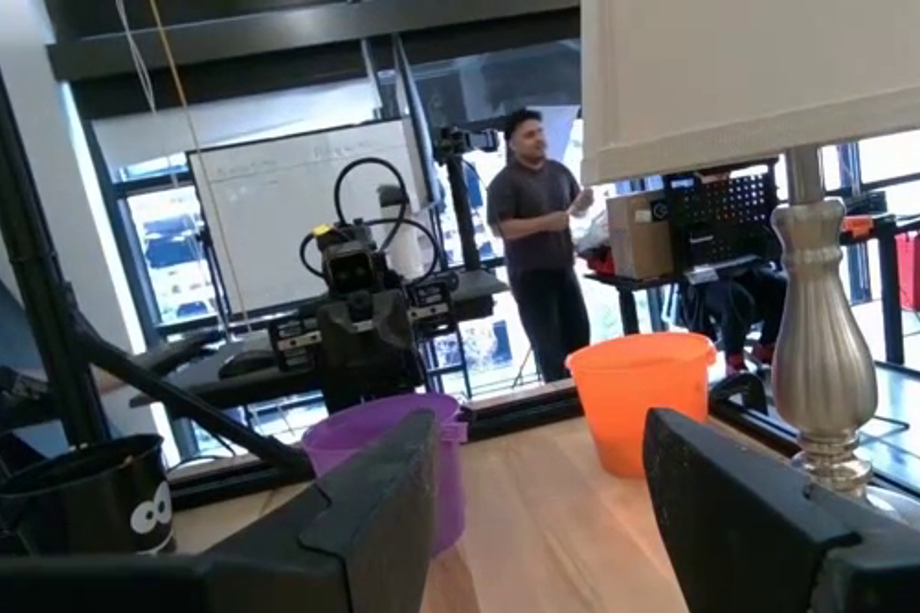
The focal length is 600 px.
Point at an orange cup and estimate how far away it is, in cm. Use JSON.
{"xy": [639, 373], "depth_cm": 55.9}
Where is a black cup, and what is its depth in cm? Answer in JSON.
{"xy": [85, 503], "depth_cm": 54.0}
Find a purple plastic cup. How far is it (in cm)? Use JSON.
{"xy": [355, 428], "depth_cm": 59.2}
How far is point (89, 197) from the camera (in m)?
3.26
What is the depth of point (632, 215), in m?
2.49
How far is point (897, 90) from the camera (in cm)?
27.3
